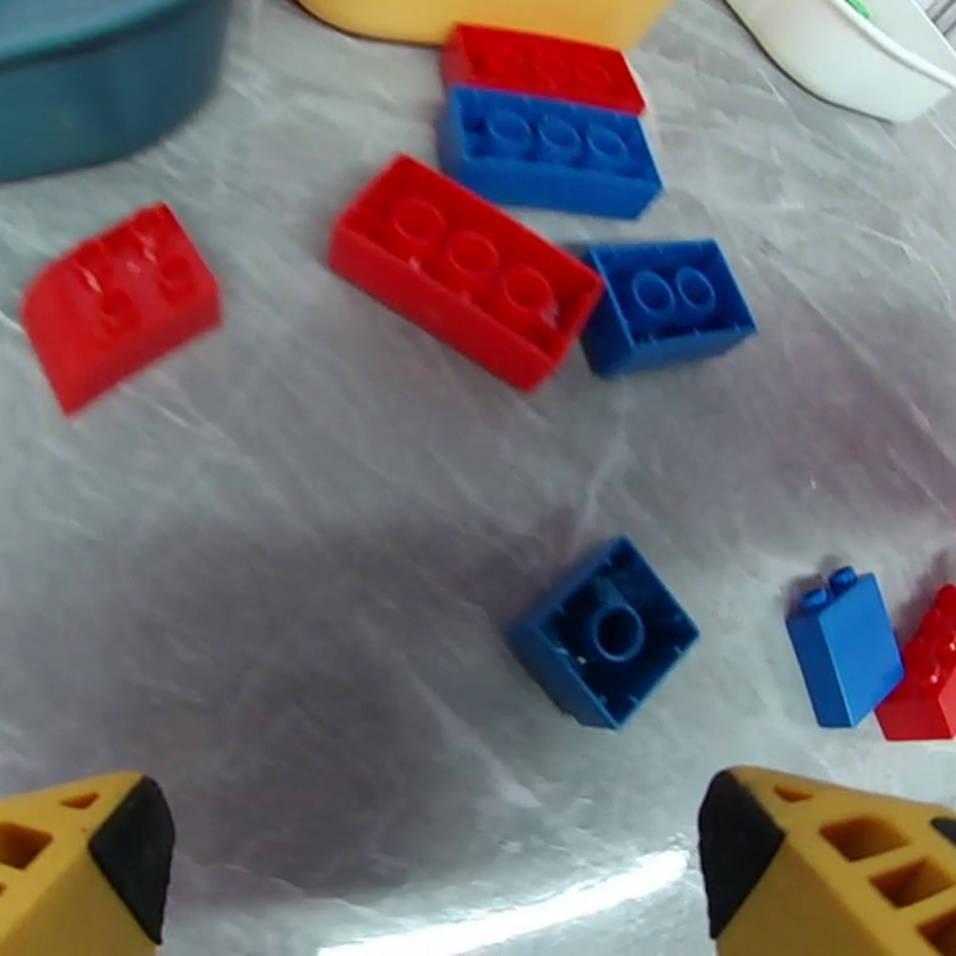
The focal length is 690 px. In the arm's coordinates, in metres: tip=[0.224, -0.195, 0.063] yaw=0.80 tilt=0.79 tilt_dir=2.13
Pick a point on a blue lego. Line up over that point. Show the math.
Blue lego: at (610, 631)
Spot straight below the gripper: (384, 761)
Gap right in the picture ≈ 0.049 m
Gap up in the picture ≈ 0.030 m
Picture right, in the arm's axes = (cos(yaw), sin(yaw)) = (cos(0.80), sin(0.80)) = (0.697, 0.717)
Picture up, in the arm's axes = (-sin(yaw), cos(yaw)) = (-0.717, 0.697)
Move = gap right × picture right + gap up × picture up = 0.049 × (0.697, 0.717) + 0.030 × (-0.717, 0.697) = (0.013, 0.056) m
New position = tip + move = (0.224, -0.195) + (0.013, 0.056) = (0.237, -0.139) m
Length of the move = √(0.013² + 0.056²) = 0.057 m
Lined up to begin with (within 0.02 m)? 0.057 ≥ 0.02, so no
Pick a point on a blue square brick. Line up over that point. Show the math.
Blue square brick: at (839, 625)
Spot straight below the gripper: (384, 761)
Gap right in the picture ≈ 0.129 m
Gap up in the picture ≈ 0.028 m
Picture right, in the arm's axes = (cos(yaw), sin(yaw)) = (cos(0.80), sin(0.80)) = (0.697, 0.717)
Picture up, in the arm's axes = (-sin(yaw), cos(yaw)) = (-0.717, 0.697)
Move = gap right × picture right + gap up × picture up = 0.129 × (0.697, 0.717) + 0.028 × (-0.717, 0.697) = (0.070, 0.112) m
New position = tip + move = (0.224, -0.195) + (0.070, 0.112) = (0.294, -0.083) m
Length of the move = √(0.070² + 0.112²) = 0.132 m
Lined up to begin with (within 0.02 m)? 0.132 ≥ 0.02, so no
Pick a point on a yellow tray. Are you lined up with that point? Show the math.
Yellow tray: at (610, 7)
Spot straight below the gripper: (384, 761)
Gap right in the picture ≈ 0.061 m
Gap up in the picture ≈ 0.225 m
Picture right, in the arm's axes = (cos(yaw), sin(yaw)) = (cos(0.80), sin(0.80)) = (0.697, 0.717)
Picture up, in the arm's axes = (-sin(yaw), cos(yaw)) = (-0.717, 0.697)
Move = gap right × picture right + gap up × picture up = 0.061 × (0.697, 0.717) + 0.225 × (-0.717, 0.697) = (-0.119, 0.201) m
New position = tip + move = (0.224, -0.195) + (-0.119, 0.201) = (0.105, 0.006) m
Length of the move = √((-0.119)² + 0.201²) = 0.234 m
Lined up (within 0.02 m)? 0.234 ≥ 0.02, so no
